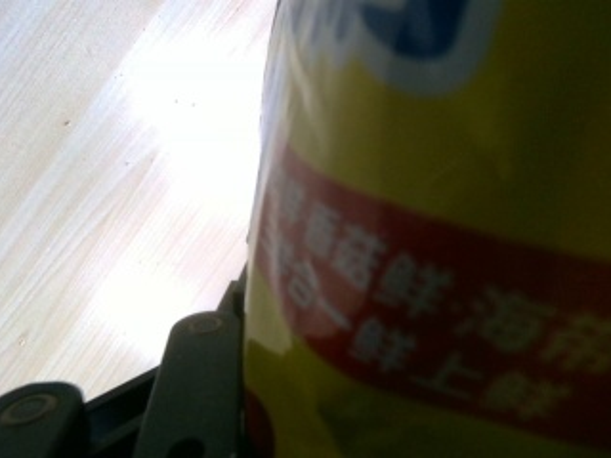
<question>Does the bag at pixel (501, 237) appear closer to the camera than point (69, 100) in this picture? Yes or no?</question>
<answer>Yes.</answer>
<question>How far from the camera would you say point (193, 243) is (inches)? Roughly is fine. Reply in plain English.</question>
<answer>From the viewpoint of this photo, point (193, 243) is 13 inches away.</answer>
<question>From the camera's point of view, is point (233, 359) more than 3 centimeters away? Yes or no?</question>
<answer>Yes.</answer>
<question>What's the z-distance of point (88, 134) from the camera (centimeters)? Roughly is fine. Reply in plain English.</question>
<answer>Relative to the camera, point (88, 134) sits at a depth of 22 centimeters.</answer>
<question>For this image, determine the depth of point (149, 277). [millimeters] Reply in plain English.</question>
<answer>Point (149, 277) has a depth from the camera of 307 millimeters.</answer>
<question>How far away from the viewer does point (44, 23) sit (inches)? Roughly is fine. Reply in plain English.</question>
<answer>Point (44, 23) appears at a camera distance of 7 inches.</answer>
